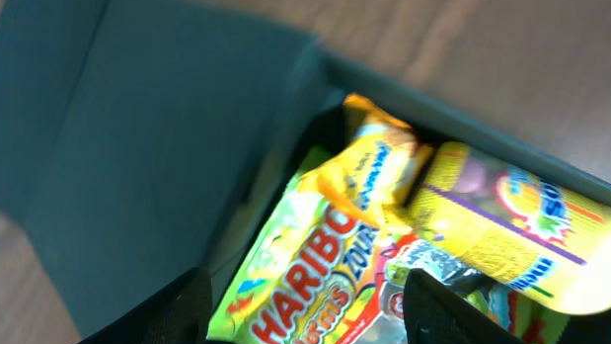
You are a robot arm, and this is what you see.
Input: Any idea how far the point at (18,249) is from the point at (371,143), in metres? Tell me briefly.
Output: 0.282 meters or so.
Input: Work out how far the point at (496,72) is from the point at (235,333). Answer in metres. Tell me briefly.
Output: Straight line: 0.230 meters.
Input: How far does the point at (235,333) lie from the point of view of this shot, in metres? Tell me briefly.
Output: Estimated at 0.201 meters.
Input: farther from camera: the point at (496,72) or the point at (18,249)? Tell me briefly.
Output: Farther: the point at (18,249)
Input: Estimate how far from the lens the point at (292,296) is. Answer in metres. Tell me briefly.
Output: I'd say 0.194 meters.
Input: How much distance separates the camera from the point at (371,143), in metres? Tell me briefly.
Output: Its depth is about 0.165 meters.
